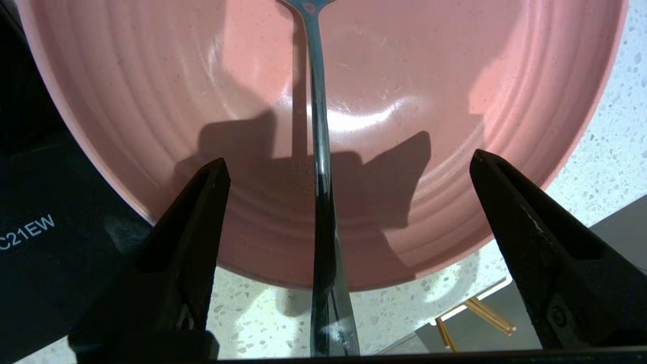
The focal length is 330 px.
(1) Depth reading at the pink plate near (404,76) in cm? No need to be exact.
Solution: Close to 13 cm.
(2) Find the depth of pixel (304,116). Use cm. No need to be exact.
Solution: Estimated at 13 cm.
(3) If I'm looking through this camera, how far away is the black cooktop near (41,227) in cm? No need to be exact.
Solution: Maybe 12 cm.
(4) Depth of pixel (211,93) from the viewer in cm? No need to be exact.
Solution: Maybe 12 cm.
